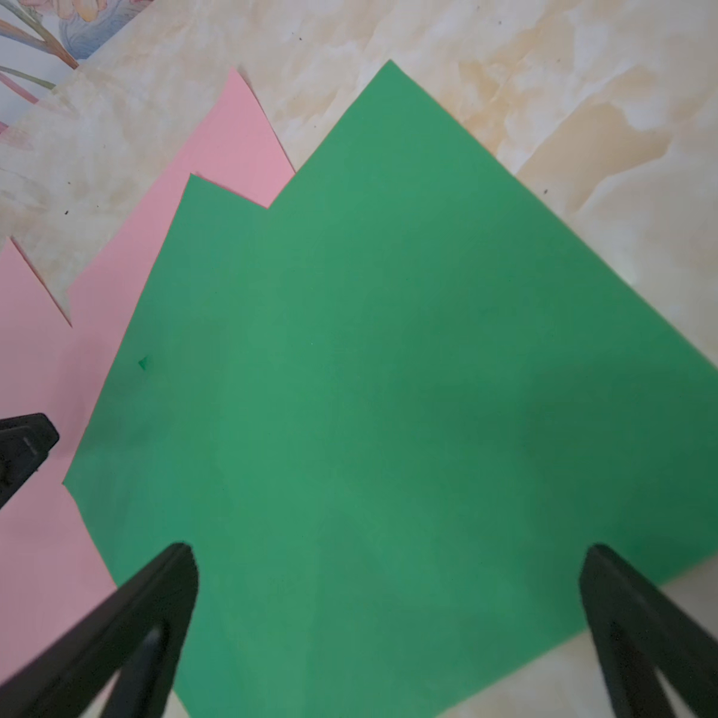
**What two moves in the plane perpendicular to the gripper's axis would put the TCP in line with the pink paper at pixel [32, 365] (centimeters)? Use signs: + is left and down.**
25.9, 5.4

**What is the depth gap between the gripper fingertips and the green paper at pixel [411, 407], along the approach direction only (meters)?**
0.051

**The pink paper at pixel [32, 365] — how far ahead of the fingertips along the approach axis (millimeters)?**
188

